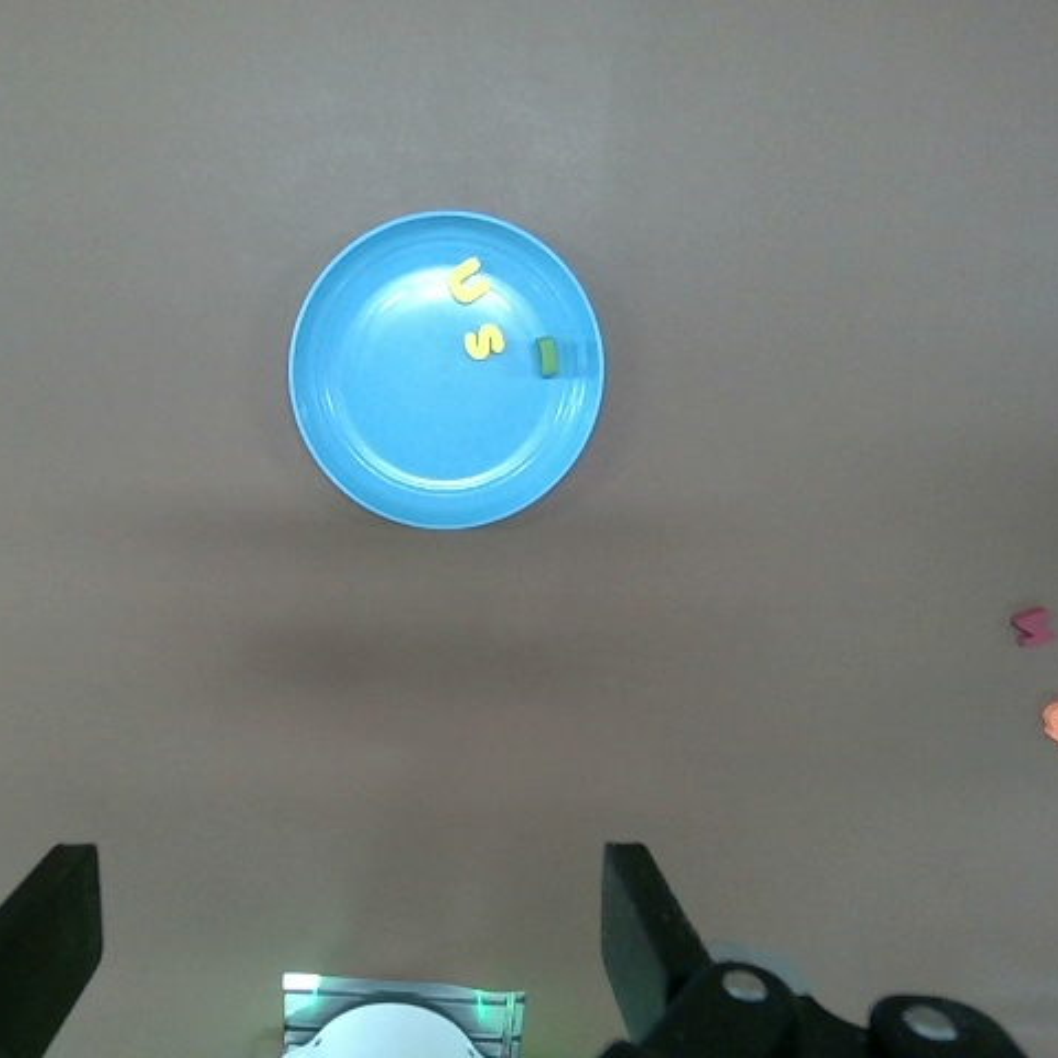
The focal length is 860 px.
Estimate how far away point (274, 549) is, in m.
0.59
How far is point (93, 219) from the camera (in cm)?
53.7
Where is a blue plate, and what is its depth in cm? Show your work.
Pixel: (441, 439)
Edge pixels: (446, 212), (446, 527)
Apparent size = 527 - 212 = 315 px
Physical size: about 19.5 cm
Distance from the camera = focal length * physical size / apparent size = 860 * 19.5 / 315 = 53.2 cm
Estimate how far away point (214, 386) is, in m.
0.56
